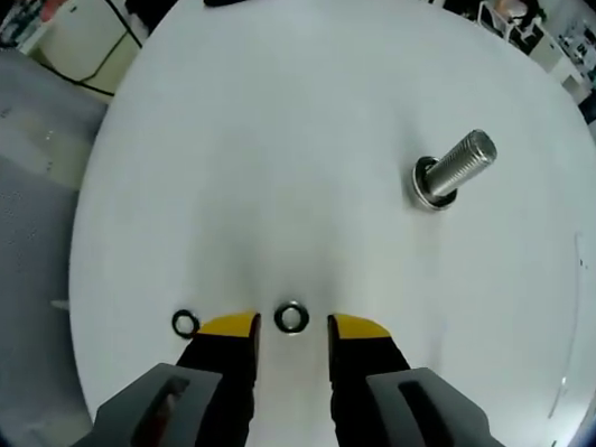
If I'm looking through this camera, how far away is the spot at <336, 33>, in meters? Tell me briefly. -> Relative to the camera, the spot at <336, 33> sits at a depth of 0.187 m.
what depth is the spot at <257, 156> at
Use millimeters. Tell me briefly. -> From the lens, the spot at <257, 156> is about 148 mm away.
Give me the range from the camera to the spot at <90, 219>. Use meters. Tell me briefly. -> Seen from the camera, the spot at <90, 219> lies at a depth of 0.134 m.
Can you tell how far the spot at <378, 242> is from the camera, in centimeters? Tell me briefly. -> Relative to the camera, the spot at <378, 242> sits at a depth of 13.8 cm.
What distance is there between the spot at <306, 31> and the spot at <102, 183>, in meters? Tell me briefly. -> The spot at <306, 31> and the spot at <102, 183> are 0.239 m apart.
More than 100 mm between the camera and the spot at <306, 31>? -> yep
